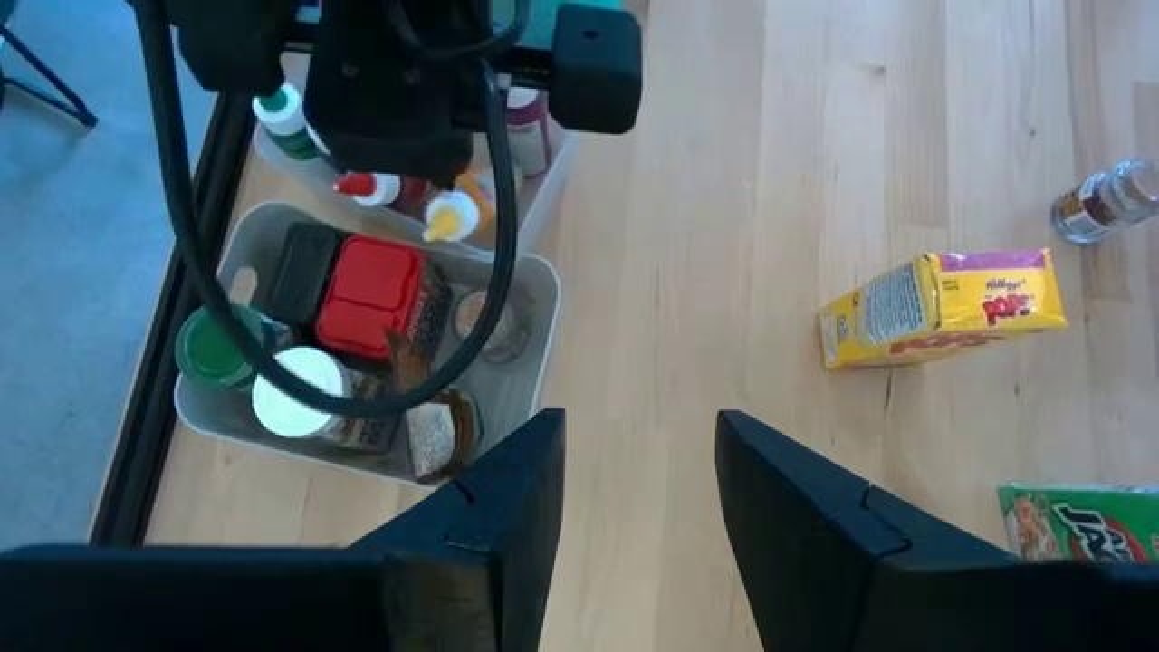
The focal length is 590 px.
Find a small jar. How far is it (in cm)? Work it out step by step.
Position in the image: (1112, 201)
Edge pixels: (1095, 175), (1120, 229)
Span in pixels = √((1120 - 1095)² + (229 - 175)²) = 60 px
Physical span ≈ 4.0 cm
Depth = focal length × physical span / span in pixels = 590 × 4.0 / 60 = 39.3 cm
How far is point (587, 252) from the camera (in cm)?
42.0
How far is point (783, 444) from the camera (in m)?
0.09
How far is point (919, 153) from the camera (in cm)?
43.8
